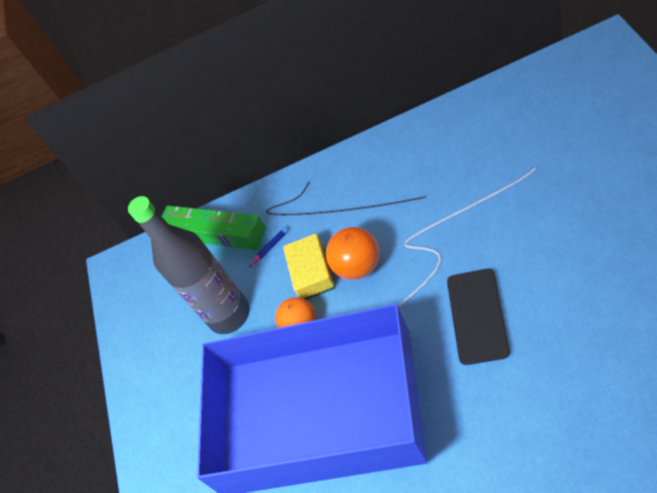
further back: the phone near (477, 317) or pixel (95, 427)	pixel (95, 427)
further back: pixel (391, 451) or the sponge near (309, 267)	the sponge near (309, 267)
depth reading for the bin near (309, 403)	112.1 cm
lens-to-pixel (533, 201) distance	120.1 cm
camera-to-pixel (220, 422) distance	112.7 cm
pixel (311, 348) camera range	116.1 cm
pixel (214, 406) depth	111.8 cm
